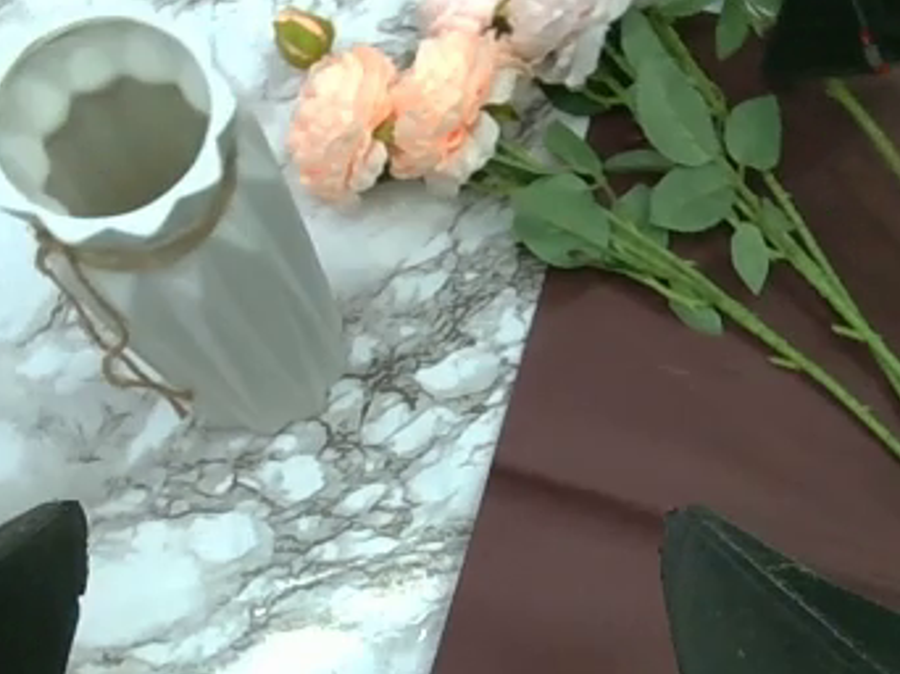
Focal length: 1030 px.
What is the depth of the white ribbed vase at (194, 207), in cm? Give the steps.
True size ≈ 7.3 cm
Edges: (76, 300), (269, 150)
Size in the image = √((269 - 76)² + (300 - 150)²) = 244 px
Distance = focal length × true size / size in the image = 1030 × 7.3 / 244 = 30.8 cm
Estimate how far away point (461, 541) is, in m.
0.478
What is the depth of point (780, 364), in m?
0.489
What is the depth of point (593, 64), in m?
0.472
